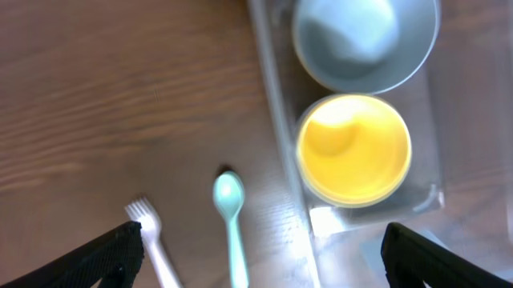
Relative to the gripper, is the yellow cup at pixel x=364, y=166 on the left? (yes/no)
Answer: No
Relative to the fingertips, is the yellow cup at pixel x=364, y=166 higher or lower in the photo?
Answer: Higher
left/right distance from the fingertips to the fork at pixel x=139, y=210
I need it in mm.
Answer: 151mm to the left
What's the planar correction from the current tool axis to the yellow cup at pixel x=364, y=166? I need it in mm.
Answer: 89mm to the right and 40mm down
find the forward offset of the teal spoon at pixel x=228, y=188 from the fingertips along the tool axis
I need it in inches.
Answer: 7.5in
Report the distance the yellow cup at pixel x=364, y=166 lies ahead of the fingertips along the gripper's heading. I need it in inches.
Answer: 4.6in
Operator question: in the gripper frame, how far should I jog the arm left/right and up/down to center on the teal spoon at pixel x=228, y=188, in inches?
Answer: 1.4in to the left and 4.5in down
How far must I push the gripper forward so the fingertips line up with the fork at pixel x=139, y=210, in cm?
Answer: 18.8cm
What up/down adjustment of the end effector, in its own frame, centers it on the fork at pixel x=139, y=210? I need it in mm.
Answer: 149mm down
